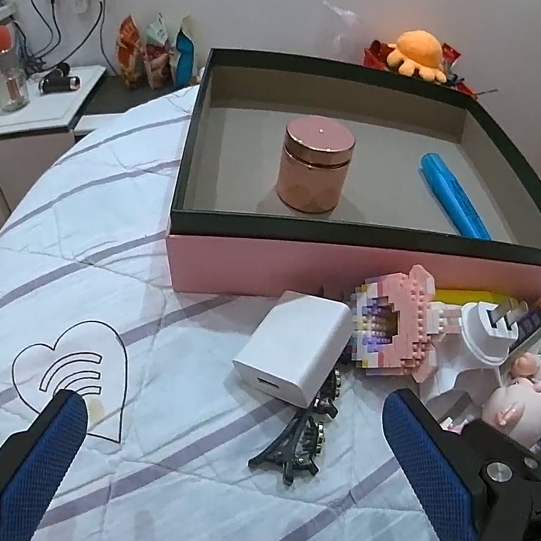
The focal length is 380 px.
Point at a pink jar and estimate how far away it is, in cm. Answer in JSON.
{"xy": [317, 152], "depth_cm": 21.4}
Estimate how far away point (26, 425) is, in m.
0.161
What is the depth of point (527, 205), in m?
0.242
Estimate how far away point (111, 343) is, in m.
0.191
